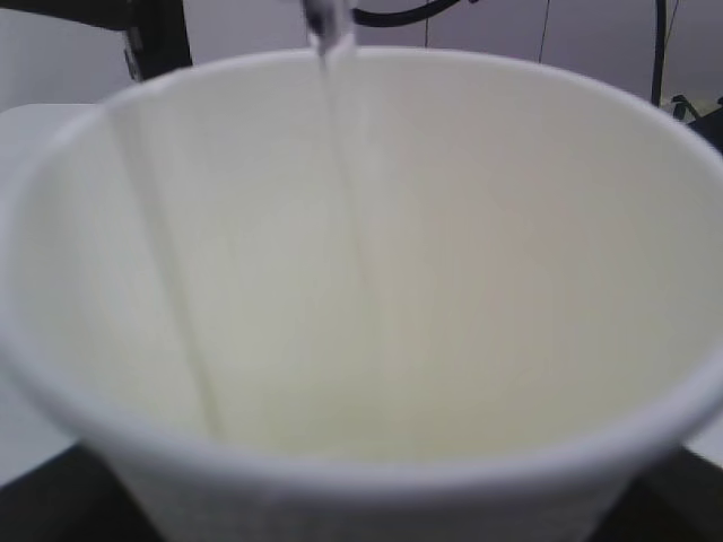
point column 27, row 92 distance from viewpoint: 24in.
